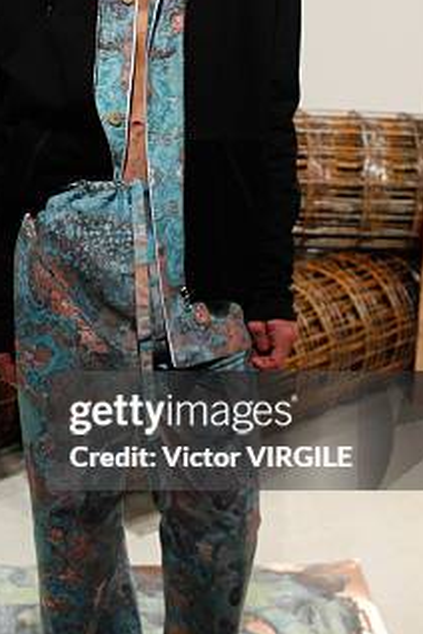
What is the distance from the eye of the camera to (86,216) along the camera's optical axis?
7.46 ft

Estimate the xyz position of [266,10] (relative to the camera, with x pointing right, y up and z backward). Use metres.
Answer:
(0.08, 0.45, -2.29)

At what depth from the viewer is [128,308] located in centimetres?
230

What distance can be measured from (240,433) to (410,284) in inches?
78.3

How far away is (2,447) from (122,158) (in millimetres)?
1880

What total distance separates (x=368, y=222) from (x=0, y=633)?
1682mm

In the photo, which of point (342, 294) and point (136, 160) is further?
point (342, 294)

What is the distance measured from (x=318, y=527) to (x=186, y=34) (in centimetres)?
171

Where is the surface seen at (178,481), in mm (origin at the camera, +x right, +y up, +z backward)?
(-51, -254, -2441)

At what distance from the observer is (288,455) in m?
3.87

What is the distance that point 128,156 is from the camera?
7.48 feet

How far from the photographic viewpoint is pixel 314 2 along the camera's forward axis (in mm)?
4847

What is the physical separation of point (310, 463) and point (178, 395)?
5.64ft

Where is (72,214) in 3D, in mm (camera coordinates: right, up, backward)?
(-202, 150, -2277)

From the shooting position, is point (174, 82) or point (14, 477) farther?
point (14, 477)

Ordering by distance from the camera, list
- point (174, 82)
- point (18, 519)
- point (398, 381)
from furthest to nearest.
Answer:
point (398, 381) → point (18, 519) → point (174, 82)

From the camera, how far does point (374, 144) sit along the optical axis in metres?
4.33

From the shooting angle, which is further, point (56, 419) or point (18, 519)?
point (18, 519)

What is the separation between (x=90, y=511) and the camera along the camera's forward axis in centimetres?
246

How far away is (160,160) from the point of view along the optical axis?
89.4 inches

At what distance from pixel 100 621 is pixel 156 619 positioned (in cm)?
65

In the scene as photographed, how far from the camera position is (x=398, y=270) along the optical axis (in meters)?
4.35

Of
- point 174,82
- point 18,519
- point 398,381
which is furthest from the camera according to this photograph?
point 398,381
